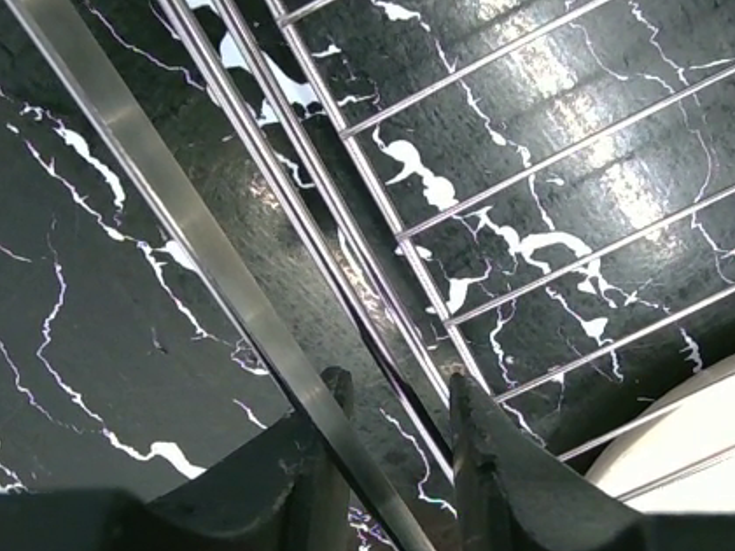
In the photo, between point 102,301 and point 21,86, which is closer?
point 21,86

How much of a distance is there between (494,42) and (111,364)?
0.500ft

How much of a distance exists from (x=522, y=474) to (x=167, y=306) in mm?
152

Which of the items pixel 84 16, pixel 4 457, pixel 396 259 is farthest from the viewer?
pixel 4 457

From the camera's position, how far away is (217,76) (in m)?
0.187

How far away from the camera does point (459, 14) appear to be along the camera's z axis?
7.24 inches

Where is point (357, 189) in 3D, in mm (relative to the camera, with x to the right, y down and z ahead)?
(-3, -25, 202)

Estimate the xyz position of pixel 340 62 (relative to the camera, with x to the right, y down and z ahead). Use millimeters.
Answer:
(-7, -58, 188)

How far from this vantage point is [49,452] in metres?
0.234

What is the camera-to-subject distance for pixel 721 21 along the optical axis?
0.611ft

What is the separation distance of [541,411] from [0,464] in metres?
0.185

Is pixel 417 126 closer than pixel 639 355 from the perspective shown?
Yes

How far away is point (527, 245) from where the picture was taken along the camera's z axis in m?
0.210

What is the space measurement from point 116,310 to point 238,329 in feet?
0.123

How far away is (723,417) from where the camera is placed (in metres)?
0.229

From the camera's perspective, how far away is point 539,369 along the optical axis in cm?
22.8

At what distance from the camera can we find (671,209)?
0.207m

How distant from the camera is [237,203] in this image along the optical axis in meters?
0.202

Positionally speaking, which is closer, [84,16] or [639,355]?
[84,16]

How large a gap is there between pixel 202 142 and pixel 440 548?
172mm

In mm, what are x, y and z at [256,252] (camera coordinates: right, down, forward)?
(-33, -7, 208)

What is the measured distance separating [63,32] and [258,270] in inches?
3.17

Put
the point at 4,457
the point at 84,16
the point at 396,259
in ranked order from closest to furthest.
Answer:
the point at 84,16 → the point at 396,259 → the point at 4,457
